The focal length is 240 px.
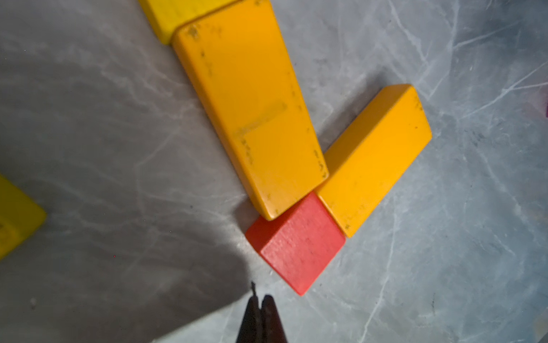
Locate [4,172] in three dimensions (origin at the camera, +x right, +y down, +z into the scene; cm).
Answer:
(-7.3, 0.0, 6.1)

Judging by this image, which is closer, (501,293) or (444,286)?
(444,286)

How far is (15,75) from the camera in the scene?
5.9 centimetres

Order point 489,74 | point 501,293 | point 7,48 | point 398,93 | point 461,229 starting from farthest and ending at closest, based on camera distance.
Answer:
point 501,293, point 461,229, point 489,74, point 398,93, point 7,48

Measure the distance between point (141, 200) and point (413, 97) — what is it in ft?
0.381

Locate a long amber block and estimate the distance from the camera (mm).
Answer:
(250, 103), 75 mm

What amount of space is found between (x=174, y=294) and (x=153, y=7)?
8.9 centimetres

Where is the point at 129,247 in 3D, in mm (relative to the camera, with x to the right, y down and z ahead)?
(-49, 24, 79)

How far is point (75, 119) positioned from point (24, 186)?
0.022 meters

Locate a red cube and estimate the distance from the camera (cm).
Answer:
[298,243], 9.5 cm

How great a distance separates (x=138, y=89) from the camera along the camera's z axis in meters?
0.072

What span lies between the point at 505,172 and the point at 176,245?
0.235m

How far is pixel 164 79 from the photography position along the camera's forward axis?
0.075 meters

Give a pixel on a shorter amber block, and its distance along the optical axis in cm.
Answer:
(377,154), 10.4 cm

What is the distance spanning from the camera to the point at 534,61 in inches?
6.95

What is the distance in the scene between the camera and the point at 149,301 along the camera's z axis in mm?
86

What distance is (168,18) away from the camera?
6.2 cm

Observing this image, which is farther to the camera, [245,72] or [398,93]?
[398,93]

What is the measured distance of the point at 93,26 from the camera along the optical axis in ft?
0.212

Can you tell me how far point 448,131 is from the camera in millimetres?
148
